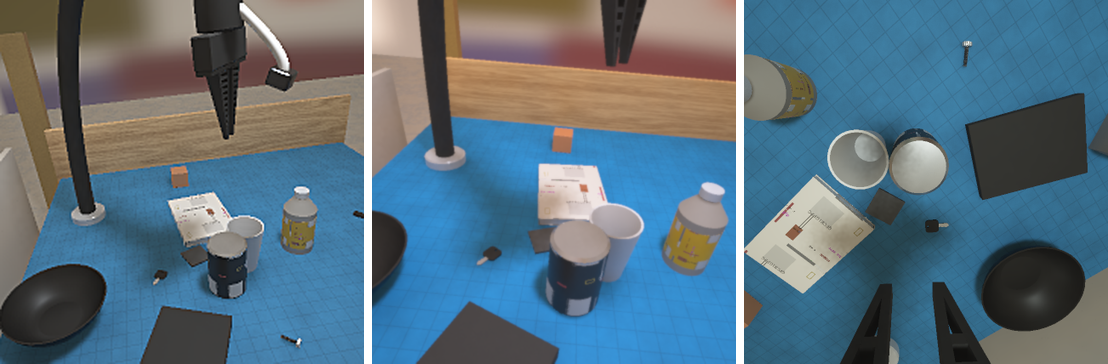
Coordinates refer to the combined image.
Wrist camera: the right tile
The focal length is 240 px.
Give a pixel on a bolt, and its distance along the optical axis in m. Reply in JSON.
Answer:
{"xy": [966, 51], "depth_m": 0.347}

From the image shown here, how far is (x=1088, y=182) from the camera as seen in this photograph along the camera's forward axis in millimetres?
439

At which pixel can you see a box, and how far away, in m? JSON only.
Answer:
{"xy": [1029, 146], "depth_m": 0.387}

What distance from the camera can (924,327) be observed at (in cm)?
51.7

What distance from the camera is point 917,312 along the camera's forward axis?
502 mm

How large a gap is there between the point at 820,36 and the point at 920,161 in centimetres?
23.6

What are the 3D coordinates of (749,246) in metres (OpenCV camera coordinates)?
(-0.313, 0.114, 0.409)

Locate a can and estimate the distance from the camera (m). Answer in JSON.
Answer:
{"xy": [918, 162], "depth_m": 0.289}

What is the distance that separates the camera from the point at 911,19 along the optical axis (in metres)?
0.337

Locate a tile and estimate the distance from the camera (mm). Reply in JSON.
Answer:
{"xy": [884, 206], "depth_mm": 417}

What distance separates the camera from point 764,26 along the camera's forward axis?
1.060 feet

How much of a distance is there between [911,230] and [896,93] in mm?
237

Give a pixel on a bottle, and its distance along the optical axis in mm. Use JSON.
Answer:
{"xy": [764, 89], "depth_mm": 244}

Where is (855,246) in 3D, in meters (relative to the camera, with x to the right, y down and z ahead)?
(-0.132, 0.121, 0.442)

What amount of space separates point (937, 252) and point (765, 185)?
1.071 feet

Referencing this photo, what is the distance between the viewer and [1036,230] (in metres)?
0.461

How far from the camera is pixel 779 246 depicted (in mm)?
413

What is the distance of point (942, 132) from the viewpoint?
0.390 meters

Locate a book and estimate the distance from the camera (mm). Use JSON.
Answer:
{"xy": [809, 235], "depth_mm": 411}

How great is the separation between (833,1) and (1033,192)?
0.429 m
